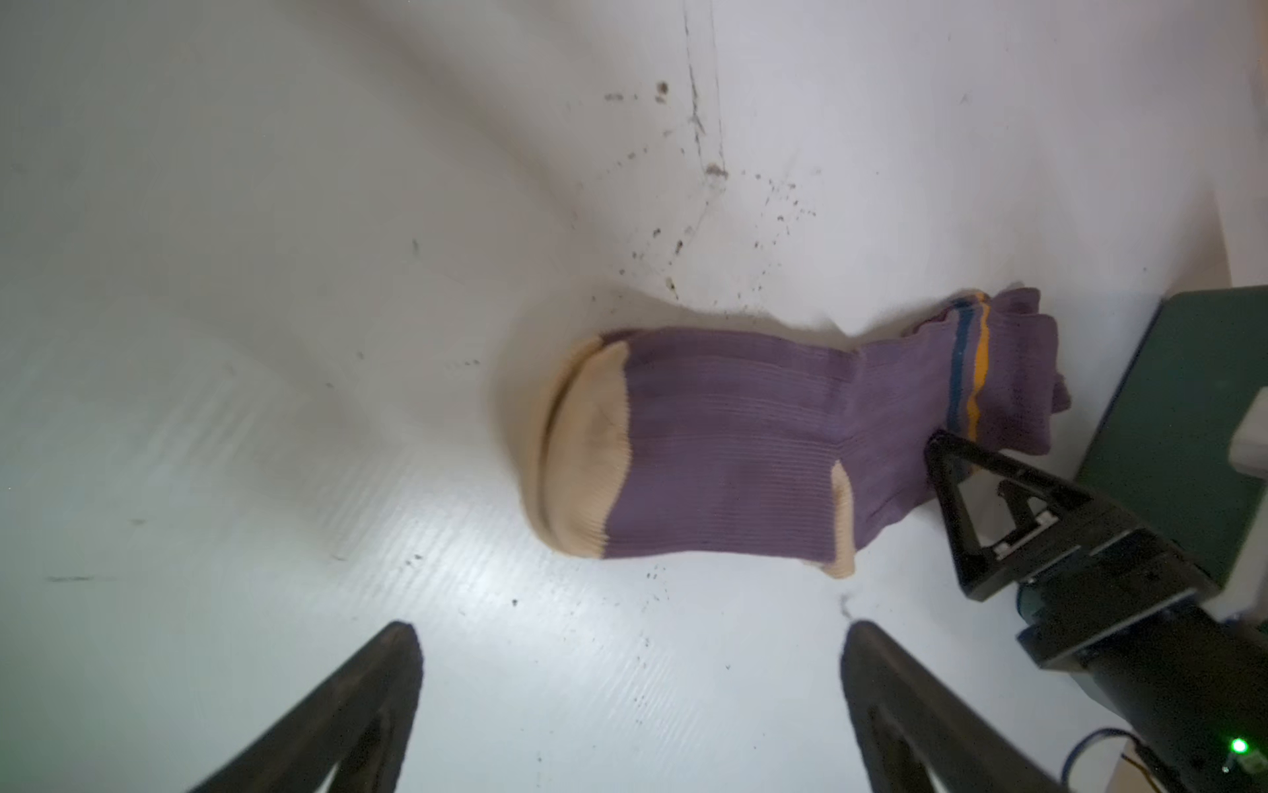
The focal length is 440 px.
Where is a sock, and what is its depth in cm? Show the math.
Location: (728, 441)
Edges: (785, 339), (808, 560)
Apparent size = √((808 − 785)² + (560 − 339)²) = 222 px
True size ≈ 9.7 cm
Depth = focal length × true size ÷ apparent size = 440 × 9.7 ÷ 222 = 19.2 cm
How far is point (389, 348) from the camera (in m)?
0.133
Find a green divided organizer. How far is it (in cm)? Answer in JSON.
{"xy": [1156, 460], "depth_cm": 31.7}
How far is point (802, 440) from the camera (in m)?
0.199
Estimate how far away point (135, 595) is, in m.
0.117
